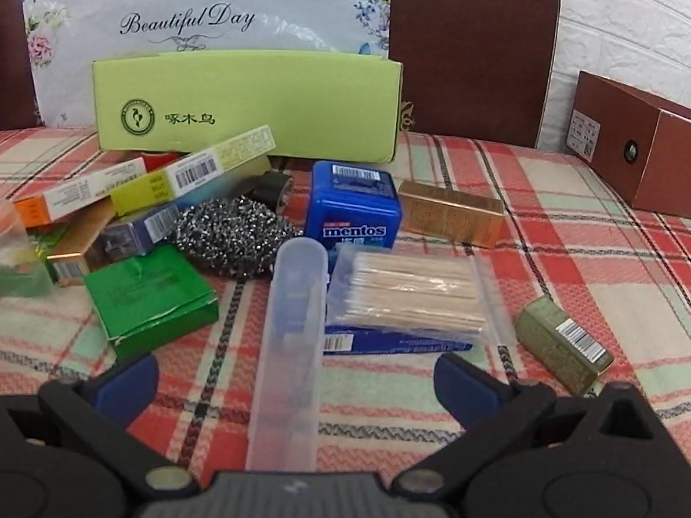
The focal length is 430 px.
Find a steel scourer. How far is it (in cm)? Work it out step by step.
Pixel: (235, 237)
Edge pixels: (207, 269), (257, 202)
Size in the image = √((257 - 207)² + (269 - 202)²) = 84 px
Physical size ≈ 5.0 cm
Depth = focal length × physical size / size in the image = 430 × 5.0 / 84 = 25.6 cm
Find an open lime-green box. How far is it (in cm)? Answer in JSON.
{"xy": [244, 107], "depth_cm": 34.9}
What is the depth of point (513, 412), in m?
0.07
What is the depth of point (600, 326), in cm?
22.8
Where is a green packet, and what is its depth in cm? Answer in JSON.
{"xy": [148, 298], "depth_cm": 21.9}
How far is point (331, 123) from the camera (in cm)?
34.8
